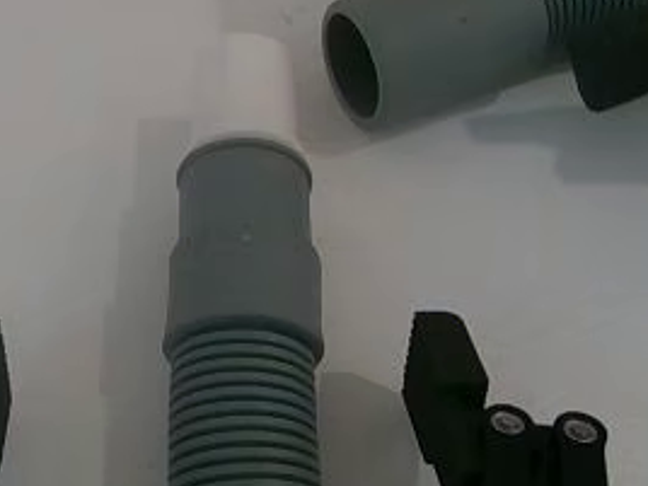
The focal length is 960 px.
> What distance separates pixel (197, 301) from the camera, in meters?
About 0.145 meters
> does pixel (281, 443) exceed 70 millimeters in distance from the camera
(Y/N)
Y
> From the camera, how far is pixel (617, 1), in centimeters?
About 18.8 centimeters
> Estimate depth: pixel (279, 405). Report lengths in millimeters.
About 140 millimeters
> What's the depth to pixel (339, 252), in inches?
About 7.2 inches
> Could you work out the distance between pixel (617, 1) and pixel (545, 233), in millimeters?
About 45 millimeters
